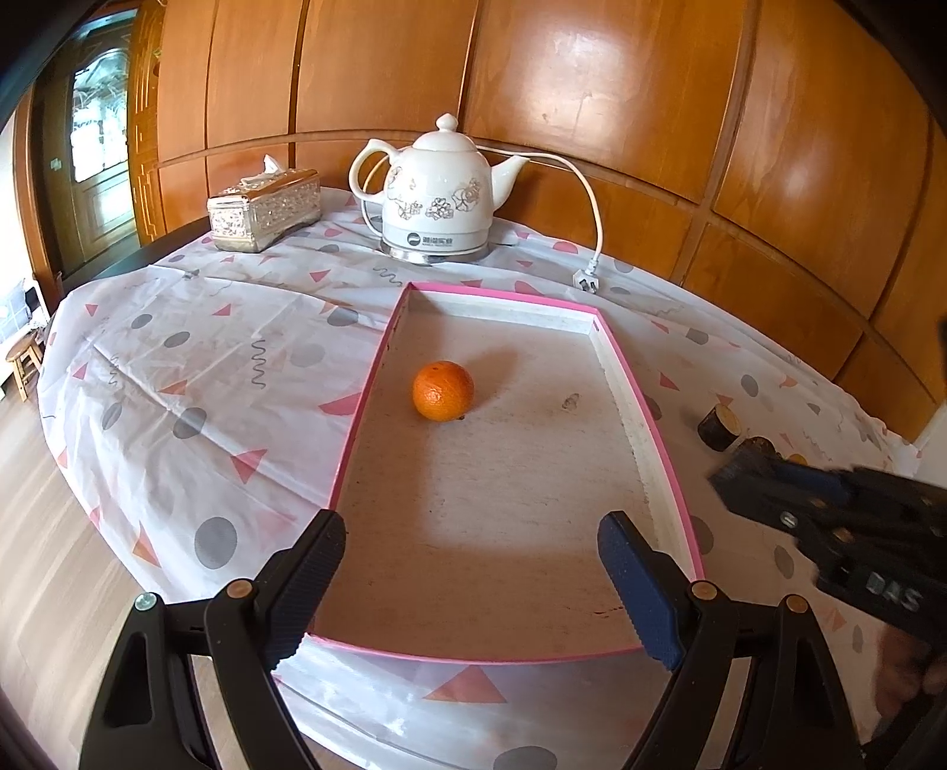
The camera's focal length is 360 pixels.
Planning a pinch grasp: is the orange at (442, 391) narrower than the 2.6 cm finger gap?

no

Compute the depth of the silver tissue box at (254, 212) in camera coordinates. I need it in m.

approx. 0.393 m

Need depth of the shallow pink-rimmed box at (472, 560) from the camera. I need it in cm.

approx. 17.4 cm

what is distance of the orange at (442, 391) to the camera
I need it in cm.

approx. 21.5 cm

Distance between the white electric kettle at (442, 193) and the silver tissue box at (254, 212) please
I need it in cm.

approx. 27.7 cm

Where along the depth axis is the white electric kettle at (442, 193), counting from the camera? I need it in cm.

approx. 36.8 cm

